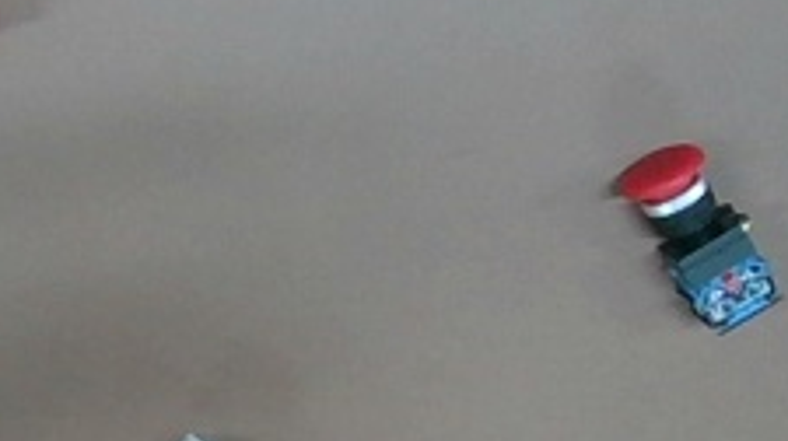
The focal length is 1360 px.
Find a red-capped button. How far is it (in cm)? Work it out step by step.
Location: (667, 169)
Edge pixels: (622, 195), (703, 154)
Size in pixels = sqrt((703 - 622)^2 + (195 - 154)^2) = 91 px
Real size: about 3.8 cm
Distance = focal length * real size / size in pixels = 1360 * 3.8 / 91 = 56.8 cm
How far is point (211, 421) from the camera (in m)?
0.626
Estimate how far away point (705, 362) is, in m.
0.614
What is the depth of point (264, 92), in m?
0.600
